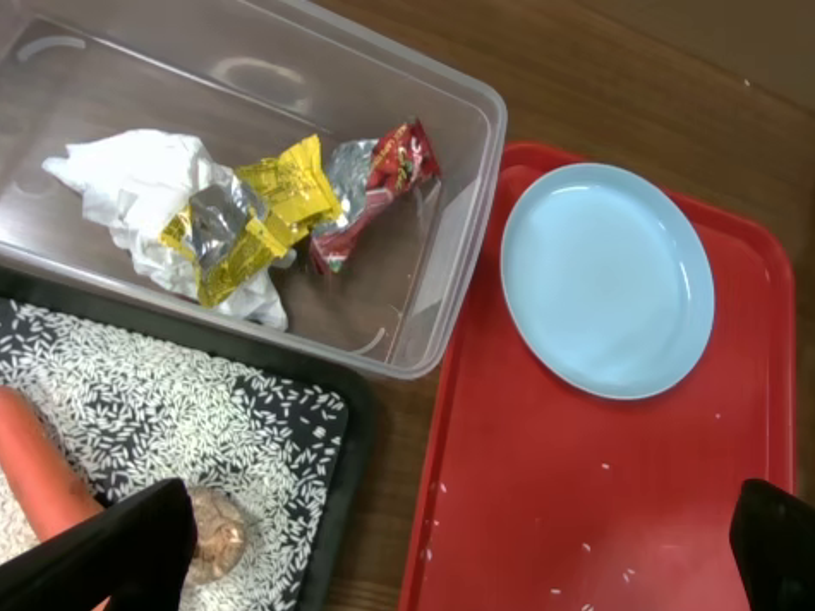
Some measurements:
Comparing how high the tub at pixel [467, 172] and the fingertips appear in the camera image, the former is higher.
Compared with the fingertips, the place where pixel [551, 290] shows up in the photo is higher.
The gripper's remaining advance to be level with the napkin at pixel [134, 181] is 244 mm.
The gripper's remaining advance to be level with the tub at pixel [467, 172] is 288 mm.
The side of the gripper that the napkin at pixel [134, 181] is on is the left.
